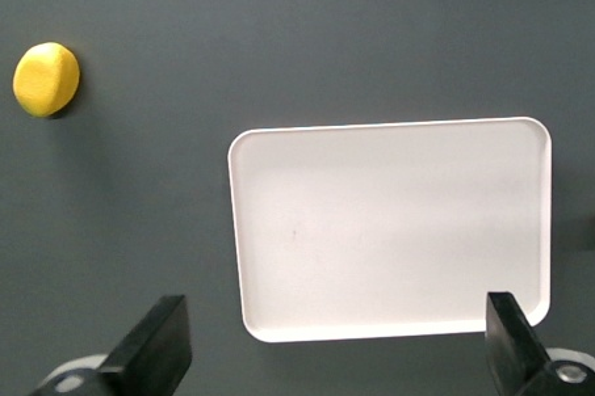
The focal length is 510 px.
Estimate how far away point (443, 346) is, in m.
0.623
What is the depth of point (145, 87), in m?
0.568
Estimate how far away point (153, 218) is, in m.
0.589
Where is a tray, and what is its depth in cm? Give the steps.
Location: (390, 228)
Edges: (235, 237), (551, 222)
Size in pixels = √((551 - 235)² + (237 - 222)²) = 316 px
Physical size ≈ 37.1 cm
Depth = focal length × physical size / size in pixels = 510 × 37.1 / 316 = 59.9 cm
